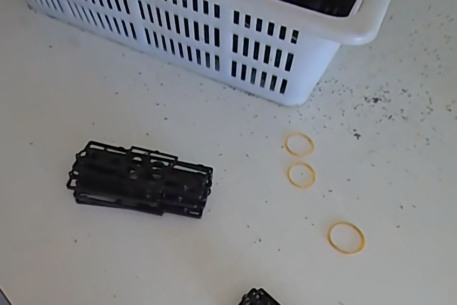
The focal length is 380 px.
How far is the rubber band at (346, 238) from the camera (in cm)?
35.0
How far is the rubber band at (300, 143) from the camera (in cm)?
41.0
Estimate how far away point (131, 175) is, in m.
0.344
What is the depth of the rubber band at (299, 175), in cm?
38.8
